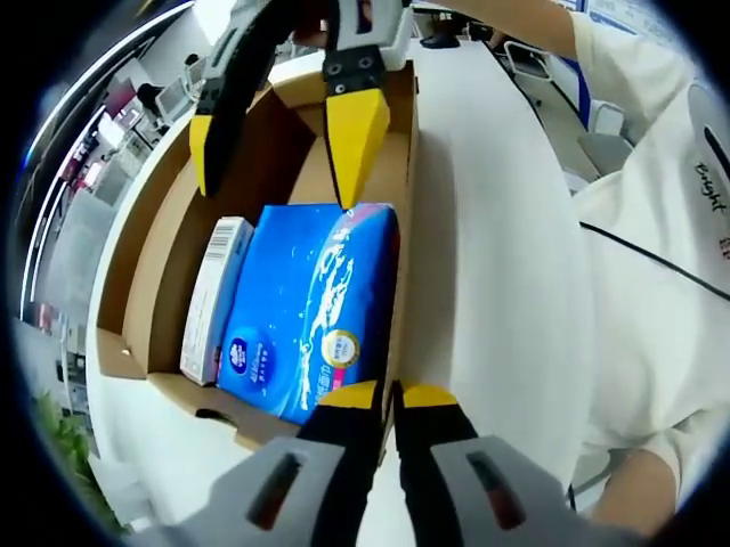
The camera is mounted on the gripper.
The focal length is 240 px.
**From the camera's point of view, is the point at [516, 177] more than 30 centimeters away?**
No.

**What depth does the camera see the point at [346, 263] at, in cm?**
12.8 centimeters.

**What distance separates the point at [471, 411] from the camera, in cm?**
14.4 centimeters.

**What depth does the camera see the point at [261, 149] at, in cm?**
19.2 centimeters.

**Does the point at [286, 119] fall at a range of less than 11 centimeters from the camera?**
No.

**Is the point at [254, 120] more distant from the camera than 38 centimeters?**
No.

